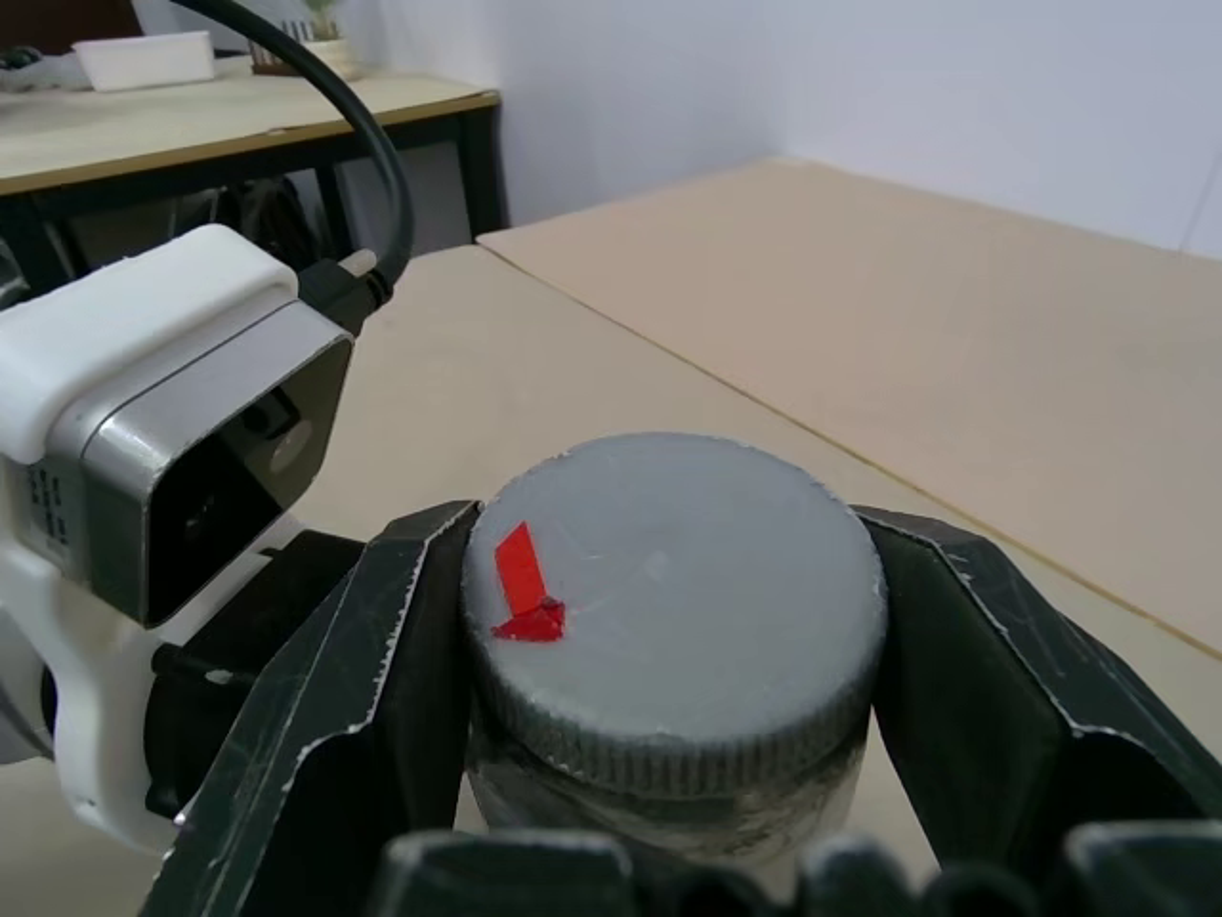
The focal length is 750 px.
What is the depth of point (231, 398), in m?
0.102
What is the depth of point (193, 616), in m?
0.138
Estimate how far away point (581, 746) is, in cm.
7.0
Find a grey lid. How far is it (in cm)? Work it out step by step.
Location: (715, 581)
Endpoints: (466, 616), (884, 616)
Size in pixels = 884 − 466 = 418 px
Real size ≈ 4.4 cm
Distance = focal length × real size / size in pixels = 750 × 4.4 / 418 = 7.9 cm
